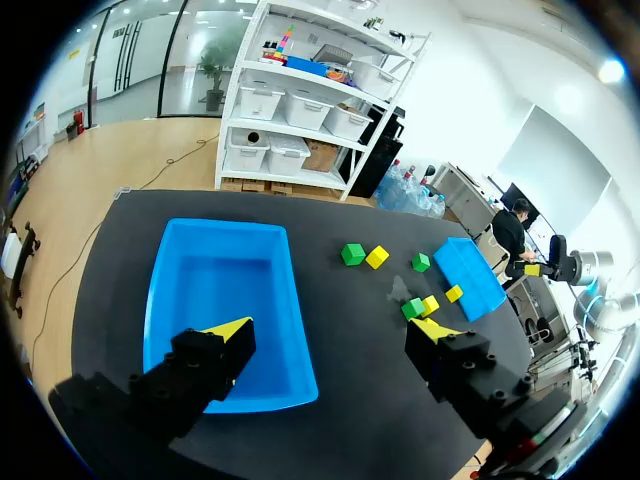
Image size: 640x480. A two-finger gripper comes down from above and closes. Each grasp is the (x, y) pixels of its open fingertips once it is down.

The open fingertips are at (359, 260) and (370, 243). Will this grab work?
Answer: No

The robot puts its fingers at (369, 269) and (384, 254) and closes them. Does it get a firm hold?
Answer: Yes

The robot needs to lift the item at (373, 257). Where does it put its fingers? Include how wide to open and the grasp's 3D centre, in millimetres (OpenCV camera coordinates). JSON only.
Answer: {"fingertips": [[366, 251], [384, 268]], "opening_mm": 50, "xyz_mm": [94, 31, 425]}

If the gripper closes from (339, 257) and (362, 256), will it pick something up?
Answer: Yes

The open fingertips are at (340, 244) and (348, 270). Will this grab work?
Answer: Yes

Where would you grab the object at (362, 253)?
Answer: [[340, 241], [358, 274]]

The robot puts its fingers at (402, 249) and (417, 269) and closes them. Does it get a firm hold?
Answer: No

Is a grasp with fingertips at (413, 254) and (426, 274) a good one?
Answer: Yes

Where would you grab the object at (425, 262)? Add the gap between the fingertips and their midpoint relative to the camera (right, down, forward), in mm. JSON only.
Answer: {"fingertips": [[409, 257], [427, 274]], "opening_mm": 62, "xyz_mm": [213, 51, 473]}

